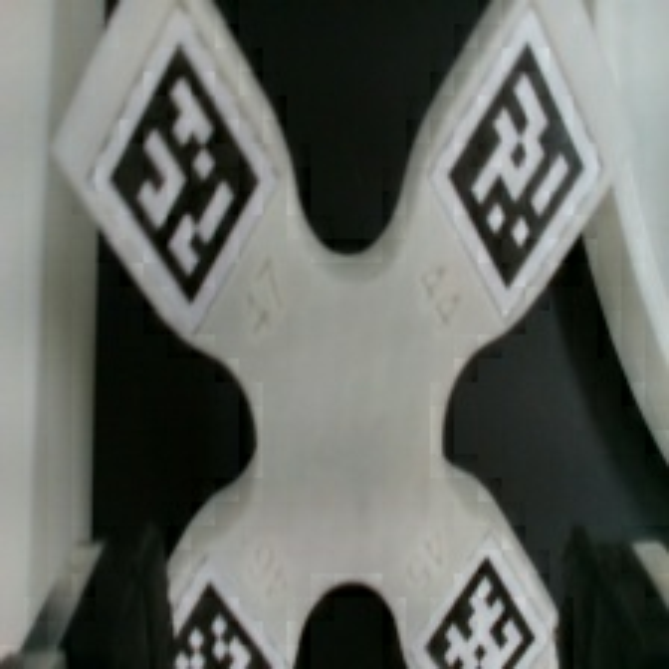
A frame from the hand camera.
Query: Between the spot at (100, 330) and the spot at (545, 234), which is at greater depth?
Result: spot at (100, 330)
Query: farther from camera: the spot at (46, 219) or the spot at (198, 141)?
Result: spot at (46, 219)
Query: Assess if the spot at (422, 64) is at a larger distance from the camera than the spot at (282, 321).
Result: yes
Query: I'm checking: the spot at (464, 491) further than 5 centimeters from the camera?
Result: yes
